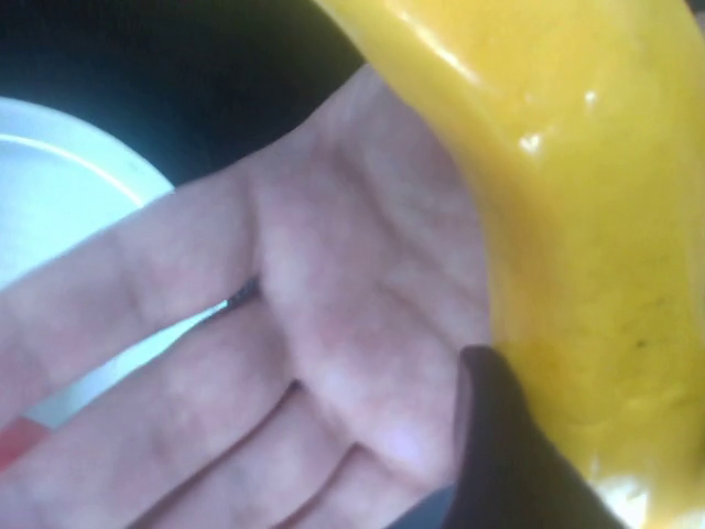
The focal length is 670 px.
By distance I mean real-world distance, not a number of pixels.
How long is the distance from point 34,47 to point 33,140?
3.7cm

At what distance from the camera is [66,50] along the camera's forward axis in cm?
26.1

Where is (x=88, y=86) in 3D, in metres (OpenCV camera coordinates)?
(-0.103, -0.076, 0.266)

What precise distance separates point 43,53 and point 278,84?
9.5cm

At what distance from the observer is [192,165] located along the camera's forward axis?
288mm

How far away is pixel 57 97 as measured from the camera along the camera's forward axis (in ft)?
0.857

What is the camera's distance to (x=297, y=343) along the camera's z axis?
0.119 m

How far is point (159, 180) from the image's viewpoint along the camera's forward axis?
267 mm

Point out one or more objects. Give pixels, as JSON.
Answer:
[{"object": "banana", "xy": [573, 220]}, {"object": "palm", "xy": [353, 310]}]

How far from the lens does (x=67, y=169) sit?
0.858ft

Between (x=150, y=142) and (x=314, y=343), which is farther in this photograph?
(x=150, y=142)

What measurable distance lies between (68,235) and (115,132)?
0.149 feet

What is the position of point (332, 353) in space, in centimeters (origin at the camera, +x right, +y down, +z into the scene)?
(-0.3, 1.3, 11.7)

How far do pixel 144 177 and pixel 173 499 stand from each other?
7.10 inches

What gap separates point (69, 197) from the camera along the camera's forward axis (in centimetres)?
26.4

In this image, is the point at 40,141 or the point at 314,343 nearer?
the point at 314,343

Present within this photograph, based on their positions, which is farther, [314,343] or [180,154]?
[180,154]

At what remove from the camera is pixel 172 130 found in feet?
0.929
